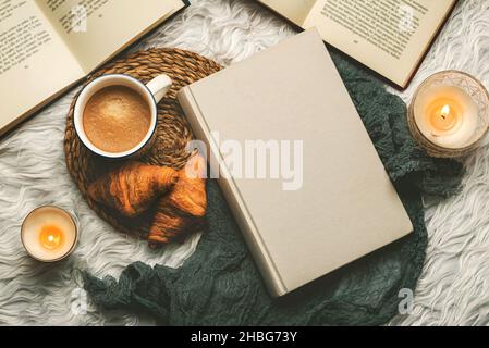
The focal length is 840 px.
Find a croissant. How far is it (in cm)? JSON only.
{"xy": [132, 187], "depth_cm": 89.5}
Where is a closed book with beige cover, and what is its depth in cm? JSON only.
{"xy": [320, 164], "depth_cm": 91.5}
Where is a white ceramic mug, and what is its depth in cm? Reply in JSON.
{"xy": [135, 85], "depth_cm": 88.6}
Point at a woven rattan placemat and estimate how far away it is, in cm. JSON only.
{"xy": [164, 132], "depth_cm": 93.2}
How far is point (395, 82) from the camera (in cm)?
95.7
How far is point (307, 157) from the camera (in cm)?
91.4
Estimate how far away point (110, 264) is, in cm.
93.8
